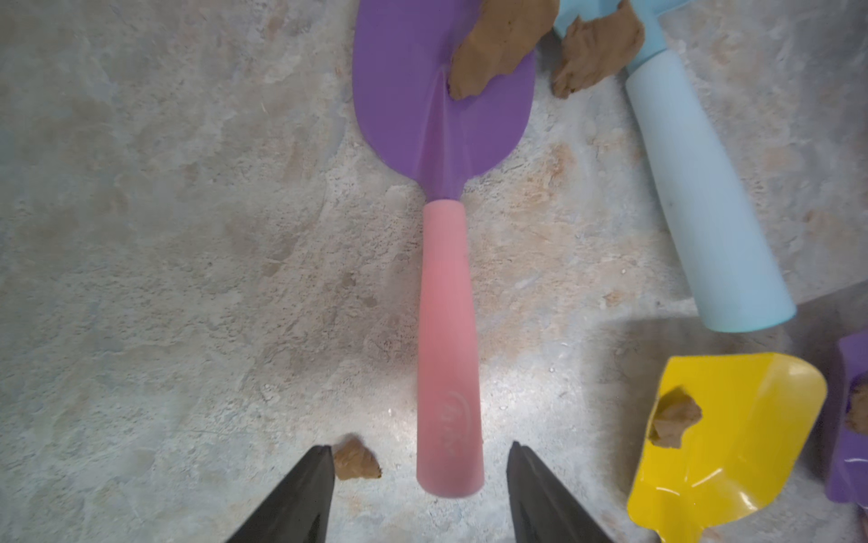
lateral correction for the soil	Right
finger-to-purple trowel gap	125 millimetres
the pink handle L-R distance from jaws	Right by 9 millimetres
